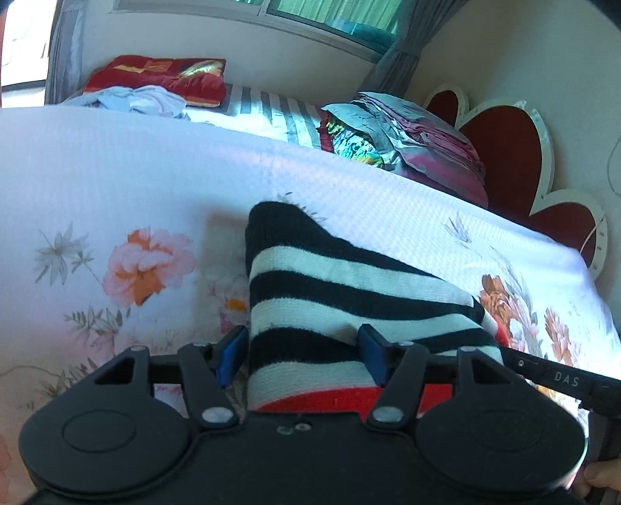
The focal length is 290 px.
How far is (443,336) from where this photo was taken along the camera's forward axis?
6.34 inches

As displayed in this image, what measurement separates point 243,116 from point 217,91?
0.161 m

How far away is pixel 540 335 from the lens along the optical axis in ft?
0.893

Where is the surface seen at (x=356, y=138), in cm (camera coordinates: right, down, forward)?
(19.2, -45.7, 97.2)

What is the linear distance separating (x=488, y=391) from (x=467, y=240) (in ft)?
1.097

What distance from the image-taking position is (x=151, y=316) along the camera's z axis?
0.143 m

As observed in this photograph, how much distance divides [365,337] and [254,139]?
268 mm

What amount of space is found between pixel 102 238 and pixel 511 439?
220 millimetres

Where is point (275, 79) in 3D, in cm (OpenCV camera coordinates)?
(-15.5, -101.7, 135.5)

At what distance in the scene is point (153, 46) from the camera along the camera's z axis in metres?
1.043

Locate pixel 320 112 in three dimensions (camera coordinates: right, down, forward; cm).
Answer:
(8.8, -79.6, 137.5)

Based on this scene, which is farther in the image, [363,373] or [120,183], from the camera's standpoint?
[120,183]

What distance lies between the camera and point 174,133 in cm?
26.3

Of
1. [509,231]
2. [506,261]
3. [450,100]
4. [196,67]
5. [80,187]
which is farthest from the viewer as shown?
[450,100]

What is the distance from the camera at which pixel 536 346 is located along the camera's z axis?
255 mm

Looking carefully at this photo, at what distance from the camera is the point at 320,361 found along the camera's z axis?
115 mm

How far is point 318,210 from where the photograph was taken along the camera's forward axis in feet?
0.840

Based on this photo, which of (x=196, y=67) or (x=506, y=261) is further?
(x=196, y=67)

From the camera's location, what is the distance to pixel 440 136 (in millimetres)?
826

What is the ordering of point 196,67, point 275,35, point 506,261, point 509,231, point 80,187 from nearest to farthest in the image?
point 80,187 < point 506,261 < point 509,231 < point 196,67 < point 275,35

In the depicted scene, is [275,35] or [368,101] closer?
[368,101]

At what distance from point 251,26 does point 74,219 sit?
5.091 feet

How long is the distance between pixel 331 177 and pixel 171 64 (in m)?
1.322
